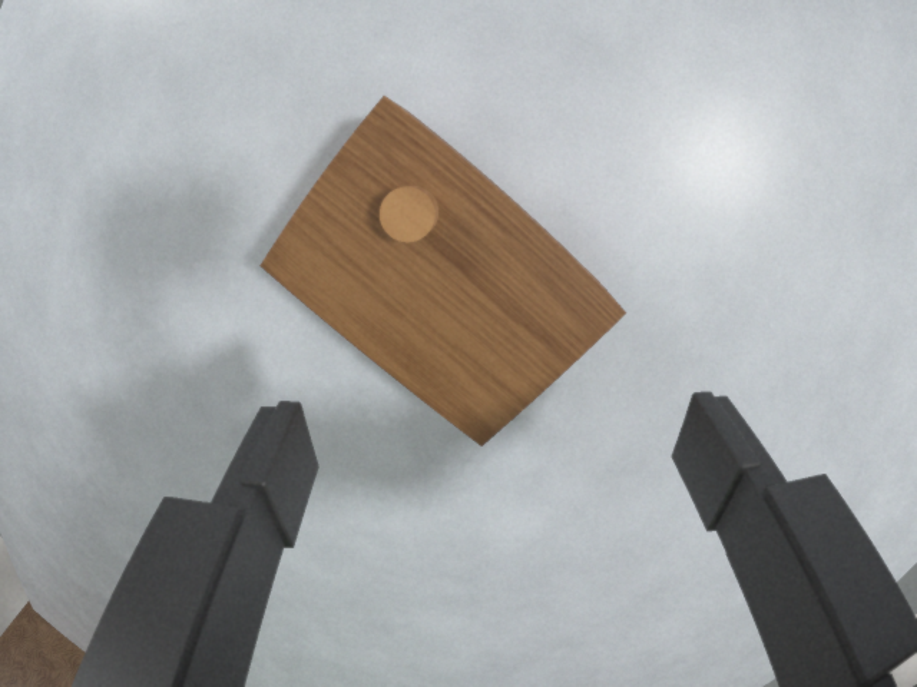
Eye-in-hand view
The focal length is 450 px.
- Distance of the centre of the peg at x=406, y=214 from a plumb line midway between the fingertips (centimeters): 6
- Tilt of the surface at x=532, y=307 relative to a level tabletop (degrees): 0
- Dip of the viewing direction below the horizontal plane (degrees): 68
